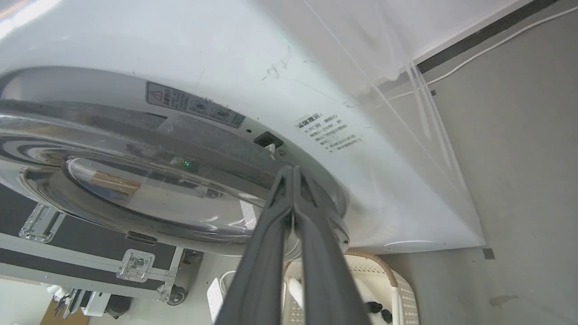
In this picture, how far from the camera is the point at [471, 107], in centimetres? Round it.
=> 56cm.
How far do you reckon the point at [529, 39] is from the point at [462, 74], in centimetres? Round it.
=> 16cm.
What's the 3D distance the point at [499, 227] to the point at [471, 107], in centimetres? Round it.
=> 31cm.
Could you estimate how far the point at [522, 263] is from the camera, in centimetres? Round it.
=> 37cm.
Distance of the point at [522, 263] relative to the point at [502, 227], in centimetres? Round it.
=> 7cm.
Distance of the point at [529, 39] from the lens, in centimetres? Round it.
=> 51cm.
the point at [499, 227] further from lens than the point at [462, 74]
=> No.
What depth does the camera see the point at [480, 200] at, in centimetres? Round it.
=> 46cm.
